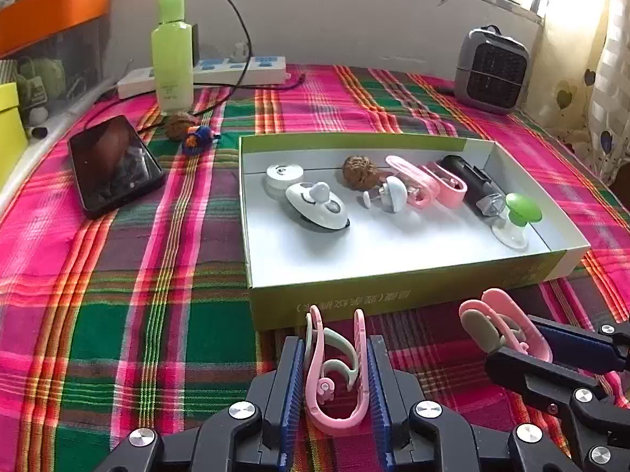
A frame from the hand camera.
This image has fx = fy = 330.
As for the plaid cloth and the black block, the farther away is the black block.
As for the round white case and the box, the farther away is the round white case.
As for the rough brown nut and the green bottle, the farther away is the green bottle.
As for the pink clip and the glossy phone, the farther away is the glossy phone.
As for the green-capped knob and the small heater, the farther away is the small heater.
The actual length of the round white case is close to 0.04 metres.
